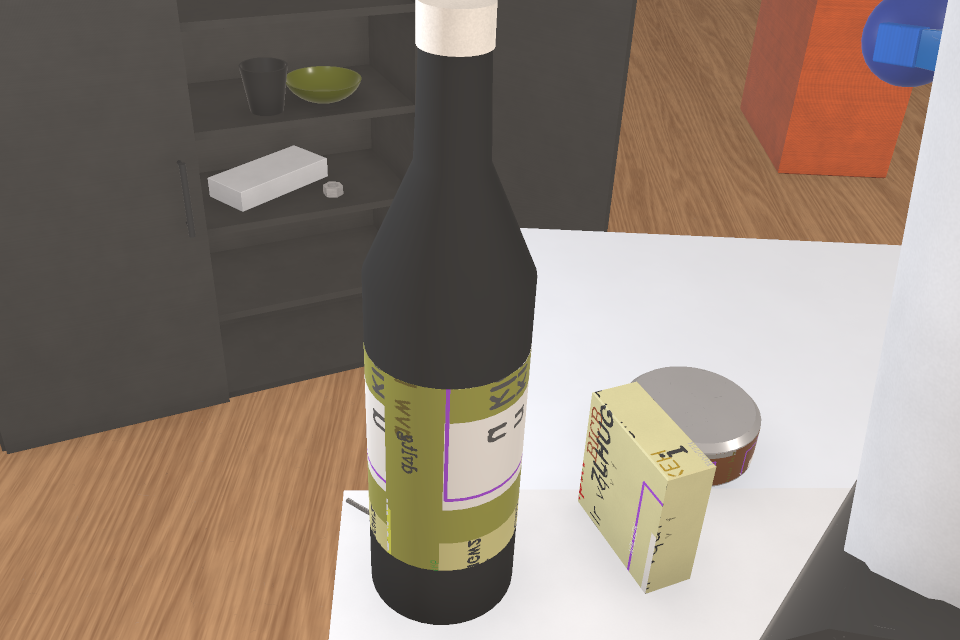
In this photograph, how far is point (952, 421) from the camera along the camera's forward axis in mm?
208

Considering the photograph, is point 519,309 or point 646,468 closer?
point 519,309

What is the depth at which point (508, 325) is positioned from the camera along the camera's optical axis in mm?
389

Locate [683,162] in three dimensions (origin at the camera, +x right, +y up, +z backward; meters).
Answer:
(0.613, 0.475, -2.832)

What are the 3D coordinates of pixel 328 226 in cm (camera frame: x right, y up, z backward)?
(-31.7, 19.6, -196.8)

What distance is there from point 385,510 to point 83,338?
129.9 centimetres

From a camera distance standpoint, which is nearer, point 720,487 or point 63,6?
point 720,487

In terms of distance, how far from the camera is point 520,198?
1.60 metres

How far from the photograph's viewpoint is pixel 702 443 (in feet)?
1.80

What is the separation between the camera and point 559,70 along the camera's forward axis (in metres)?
1.45

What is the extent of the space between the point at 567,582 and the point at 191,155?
119.4 centimetres

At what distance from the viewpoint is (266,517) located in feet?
5.05

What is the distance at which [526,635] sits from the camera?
1.554 feet

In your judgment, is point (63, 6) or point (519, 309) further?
point (63, 6)

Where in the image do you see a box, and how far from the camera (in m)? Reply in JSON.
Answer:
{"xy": [644, 485], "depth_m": 0.476}

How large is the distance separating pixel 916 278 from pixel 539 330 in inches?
19.73

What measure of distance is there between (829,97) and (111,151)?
6.581 ft

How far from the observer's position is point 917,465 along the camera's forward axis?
221 millimetres
